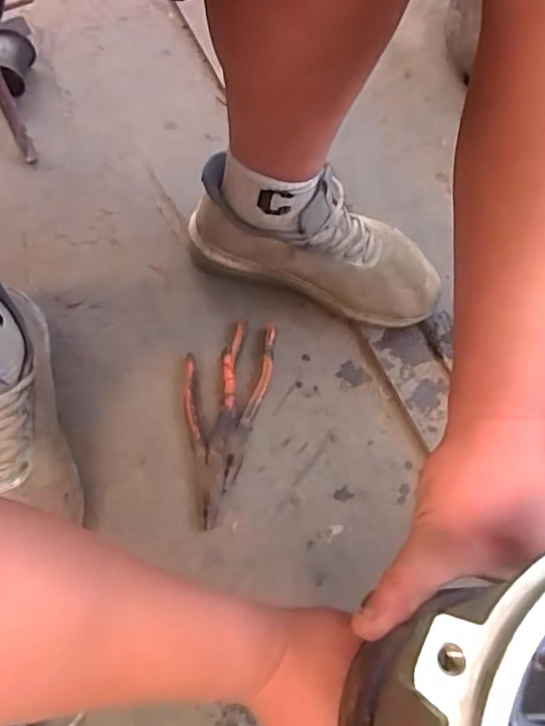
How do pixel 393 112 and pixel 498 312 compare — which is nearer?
pixel 498 312

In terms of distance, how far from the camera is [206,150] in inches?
31.70

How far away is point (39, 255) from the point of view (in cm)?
70.1

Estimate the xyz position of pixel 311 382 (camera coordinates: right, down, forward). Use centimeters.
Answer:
(4.5, 2.2, 65.4)

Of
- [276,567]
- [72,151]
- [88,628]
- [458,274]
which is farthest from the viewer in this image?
[72,151]

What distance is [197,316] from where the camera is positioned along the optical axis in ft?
2.214

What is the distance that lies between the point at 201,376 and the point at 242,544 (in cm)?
18.7

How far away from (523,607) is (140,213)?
68.2 centimetres

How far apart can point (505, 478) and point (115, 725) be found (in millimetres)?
418

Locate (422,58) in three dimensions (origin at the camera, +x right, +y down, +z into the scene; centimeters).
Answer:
(23.5, -47.6, 88.2)

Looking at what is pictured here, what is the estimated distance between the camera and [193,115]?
0.818m

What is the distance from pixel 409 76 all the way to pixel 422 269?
1.334 feet

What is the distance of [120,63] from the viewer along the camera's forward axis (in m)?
0.873

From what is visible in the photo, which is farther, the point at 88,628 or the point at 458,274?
the point at 458,274

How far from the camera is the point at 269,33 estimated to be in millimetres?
362

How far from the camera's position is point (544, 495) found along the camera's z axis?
0.932ft

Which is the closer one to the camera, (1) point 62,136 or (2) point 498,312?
(2) point 498,312

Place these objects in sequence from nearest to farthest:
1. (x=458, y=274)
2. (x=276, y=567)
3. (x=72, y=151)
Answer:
(x=458, y=274) < (x=276, y=567) < (x=72, y=151)

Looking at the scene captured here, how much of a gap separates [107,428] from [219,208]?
26.8 cm

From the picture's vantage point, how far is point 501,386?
0.296 metres

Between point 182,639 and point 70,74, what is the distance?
859 millimetres

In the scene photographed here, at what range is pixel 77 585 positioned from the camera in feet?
0.809

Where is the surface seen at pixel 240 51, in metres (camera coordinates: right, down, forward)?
(-0.022, -0.219, 0.397)
